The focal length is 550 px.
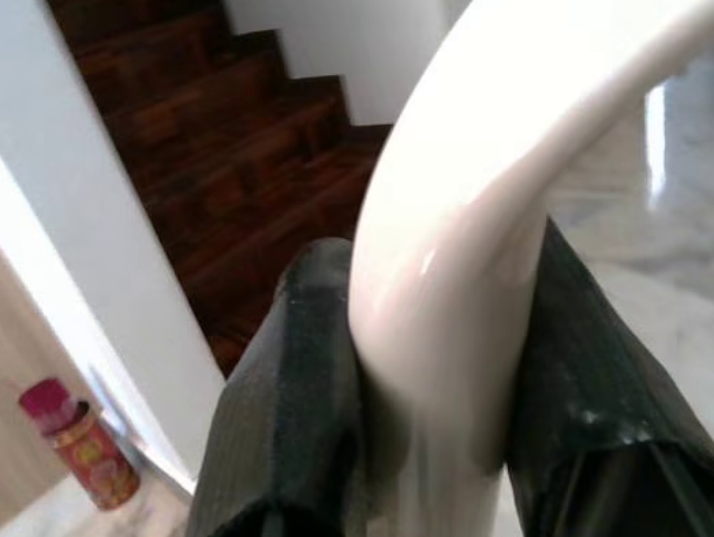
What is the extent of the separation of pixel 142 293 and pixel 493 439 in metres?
0.838

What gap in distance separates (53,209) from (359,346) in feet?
2.602

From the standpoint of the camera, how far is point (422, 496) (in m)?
0.073

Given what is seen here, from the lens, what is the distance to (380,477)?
0.238 feet

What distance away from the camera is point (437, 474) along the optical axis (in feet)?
0.227

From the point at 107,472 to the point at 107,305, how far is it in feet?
1.397

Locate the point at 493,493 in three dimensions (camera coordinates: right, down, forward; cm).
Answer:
(2.1, 3.4, 8.4)

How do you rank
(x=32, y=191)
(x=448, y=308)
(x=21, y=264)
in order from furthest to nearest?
1. (x=21, y=264)
2. (x=32, y=191)
3. (x=448, y=308)

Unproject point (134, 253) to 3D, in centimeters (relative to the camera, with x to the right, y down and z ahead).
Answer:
(-33.0, -2.4, 81.7)

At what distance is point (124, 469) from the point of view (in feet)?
3.544

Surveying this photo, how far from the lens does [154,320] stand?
0.853 m

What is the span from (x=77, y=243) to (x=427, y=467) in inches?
31.63

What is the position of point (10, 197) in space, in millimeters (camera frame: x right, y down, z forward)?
(-484, -100, 764)

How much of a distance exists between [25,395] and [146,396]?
27.6 centimetres

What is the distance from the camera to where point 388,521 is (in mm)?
79

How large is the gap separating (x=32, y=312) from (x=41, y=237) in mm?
400

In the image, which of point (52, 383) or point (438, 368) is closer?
point (438, 368)

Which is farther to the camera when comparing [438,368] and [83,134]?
[83,134]

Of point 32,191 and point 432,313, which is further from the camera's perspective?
point 32,191

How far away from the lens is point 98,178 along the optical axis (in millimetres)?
768

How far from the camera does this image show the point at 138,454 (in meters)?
1.130

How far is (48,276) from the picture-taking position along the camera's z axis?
2.823 ft

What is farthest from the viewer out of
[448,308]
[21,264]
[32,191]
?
[21,264]
